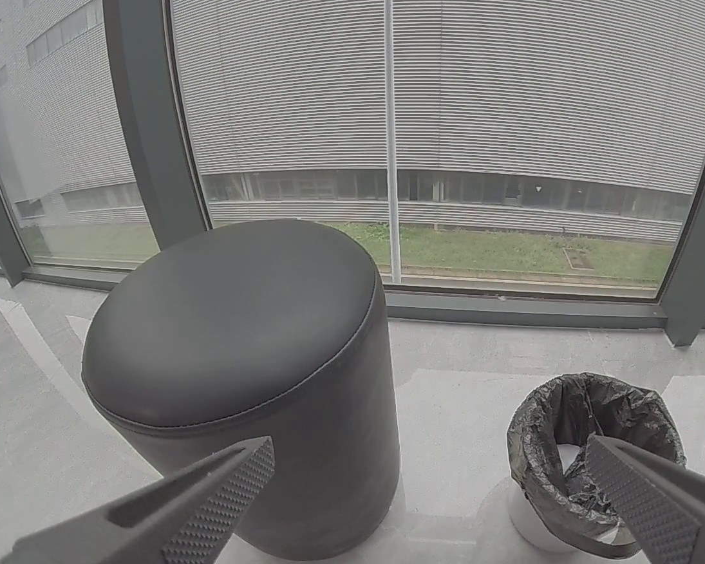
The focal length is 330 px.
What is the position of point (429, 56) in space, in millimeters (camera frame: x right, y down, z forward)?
(146, -491, 625)

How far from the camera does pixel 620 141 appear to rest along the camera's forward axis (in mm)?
583

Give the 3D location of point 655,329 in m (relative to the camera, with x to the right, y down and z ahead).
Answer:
(0.871, 0.148, 0.716)

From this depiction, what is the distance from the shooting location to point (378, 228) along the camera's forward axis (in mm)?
892

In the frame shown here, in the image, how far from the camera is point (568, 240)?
756mm

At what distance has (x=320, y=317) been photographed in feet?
0.91

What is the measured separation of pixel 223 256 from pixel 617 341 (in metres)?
0.95

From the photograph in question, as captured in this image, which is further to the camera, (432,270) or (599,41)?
(432,270)

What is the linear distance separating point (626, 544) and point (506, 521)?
0.25 metres

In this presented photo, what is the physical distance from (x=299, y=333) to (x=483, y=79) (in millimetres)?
676

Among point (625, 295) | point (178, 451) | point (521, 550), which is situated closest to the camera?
point (178, 451)

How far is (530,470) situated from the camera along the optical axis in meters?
0.32

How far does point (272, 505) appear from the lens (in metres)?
0.29

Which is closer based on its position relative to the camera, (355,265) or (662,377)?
(355,265)

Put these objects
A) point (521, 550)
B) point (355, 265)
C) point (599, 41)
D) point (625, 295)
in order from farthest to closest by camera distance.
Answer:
1. point (625, 295)
2. point (599, 41)
3. point (521, 550)
4. point (355, 265)

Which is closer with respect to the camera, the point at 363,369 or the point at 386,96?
the point at 363,369

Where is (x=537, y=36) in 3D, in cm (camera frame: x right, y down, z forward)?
(36.4, -52.6, 52.8)

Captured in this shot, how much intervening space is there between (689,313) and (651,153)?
0.45 m

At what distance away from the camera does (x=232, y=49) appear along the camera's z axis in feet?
2.36

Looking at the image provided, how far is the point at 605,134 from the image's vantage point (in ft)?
1.93

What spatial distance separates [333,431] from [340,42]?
0.76 m

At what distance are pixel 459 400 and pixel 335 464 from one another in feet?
1.53

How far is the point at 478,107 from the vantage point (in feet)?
2.15
